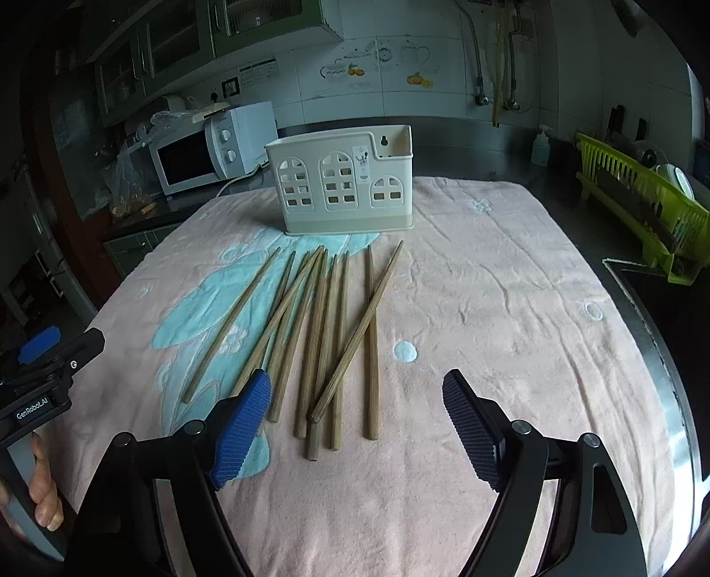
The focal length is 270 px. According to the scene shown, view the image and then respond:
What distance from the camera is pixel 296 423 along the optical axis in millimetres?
189

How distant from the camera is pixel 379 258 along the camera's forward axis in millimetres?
330

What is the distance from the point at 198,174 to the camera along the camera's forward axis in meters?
0.795

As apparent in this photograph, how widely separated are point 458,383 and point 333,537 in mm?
131

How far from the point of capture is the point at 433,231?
36.7 cm

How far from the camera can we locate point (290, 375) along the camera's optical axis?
0.731 ft

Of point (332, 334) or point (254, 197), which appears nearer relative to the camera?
point (332, 334)

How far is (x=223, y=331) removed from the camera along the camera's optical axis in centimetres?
26.3

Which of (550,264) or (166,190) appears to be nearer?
(550,264)

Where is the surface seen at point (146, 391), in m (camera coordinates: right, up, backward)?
(-0.217, -0.093, -0.213)

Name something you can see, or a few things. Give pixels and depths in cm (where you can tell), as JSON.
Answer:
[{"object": "green dish rack", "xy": [644, 213]}, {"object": "pink towel", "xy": [510, 310], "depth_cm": 24.5}, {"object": "wooden chopsticks", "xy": [320, 341], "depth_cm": 24.6}, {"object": "cream utensil holder", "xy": [342, 186], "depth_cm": 34.0}]

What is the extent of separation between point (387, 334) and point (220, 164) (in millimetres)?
847

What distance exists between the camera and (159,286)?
351 millimetres

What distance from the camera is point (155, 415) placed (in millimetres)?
194

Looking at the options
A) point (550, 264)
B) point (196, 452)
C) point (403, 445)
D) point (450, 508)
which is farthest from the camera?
point (550, 264)

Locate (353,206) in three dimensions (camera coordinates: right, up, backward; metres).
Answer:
(0.000, 0.130, -0.358)

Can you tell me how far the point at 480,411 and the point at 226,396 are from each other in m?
0.206

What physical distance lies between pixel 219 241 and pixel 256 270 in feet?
0.487
